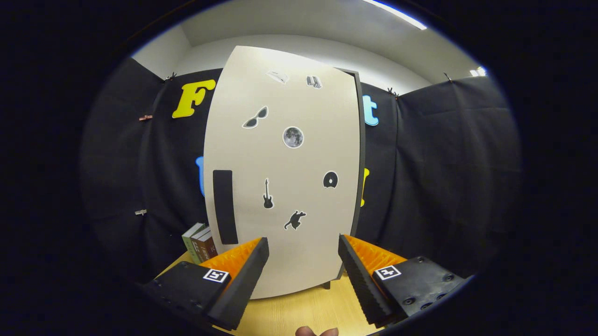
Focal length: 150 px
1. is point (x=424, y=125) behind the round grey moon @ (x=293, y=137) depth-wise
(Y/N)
Y
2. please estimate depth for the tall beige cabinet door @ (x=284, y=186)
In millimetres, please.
roughly 302mm
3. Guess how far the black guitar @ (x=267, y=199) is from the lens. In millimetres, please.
roughly 288mm
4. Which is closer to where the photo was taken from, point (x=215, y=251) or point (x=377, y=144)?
point (x=215, y=251)
